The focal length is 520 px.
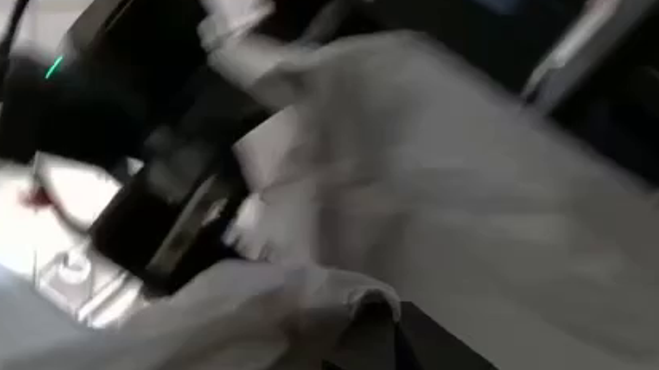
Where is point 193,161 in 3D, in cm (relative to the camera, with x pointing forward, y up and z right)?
(22.7, 1.0, -5.9)

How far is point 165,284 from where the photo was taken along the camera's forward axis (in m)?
0.214

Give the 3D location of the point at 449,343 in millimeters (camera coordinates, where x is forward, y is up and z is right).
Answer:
(78, -25, 18)

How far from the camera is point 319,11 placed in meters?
0.305

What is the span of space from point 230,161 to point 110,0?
97 millimetres

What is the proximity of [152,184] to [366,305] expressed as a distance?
14.8cm

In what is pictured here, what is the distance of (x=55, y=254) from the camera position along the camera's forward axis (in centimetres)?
349.2

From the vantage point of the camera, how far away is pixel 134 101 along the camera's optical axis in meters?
0.258

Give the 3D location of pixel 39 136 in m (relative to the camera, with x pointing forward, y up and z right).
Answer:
(0.269, 0.024, -0.149)

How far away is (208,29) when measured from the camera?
26.5 cm

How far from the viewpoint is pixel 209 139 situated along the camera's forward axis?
22.8cm

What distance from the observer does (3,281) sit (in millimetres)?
2571

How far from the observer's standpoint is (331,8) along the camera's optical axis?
0.304 meters

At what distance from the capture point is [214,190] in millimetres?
225
